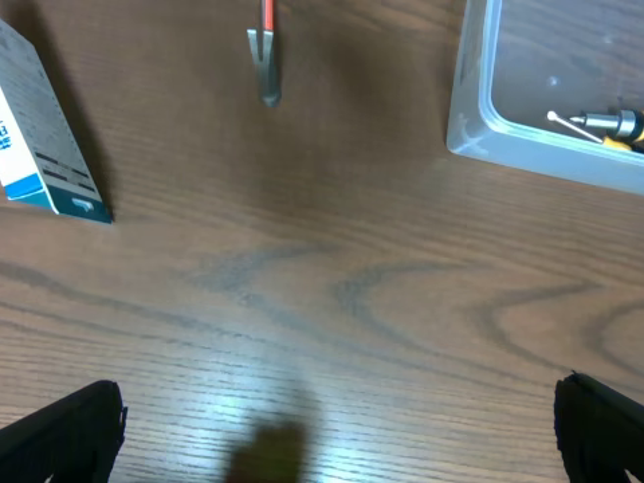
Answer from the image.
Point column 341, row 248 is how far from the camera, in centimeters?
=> around 33.4 cm
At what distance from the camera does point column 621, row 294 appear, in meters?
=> around 0.348 m
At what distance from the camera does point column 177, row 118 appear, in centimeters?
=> around 33.3 cm
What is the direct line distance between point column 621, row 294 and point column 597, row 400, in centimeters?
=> around 33.5 cm
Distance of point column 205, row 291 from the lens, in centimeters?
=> around 32.5 cm
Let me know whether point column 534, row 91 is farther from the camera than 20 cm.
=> yes
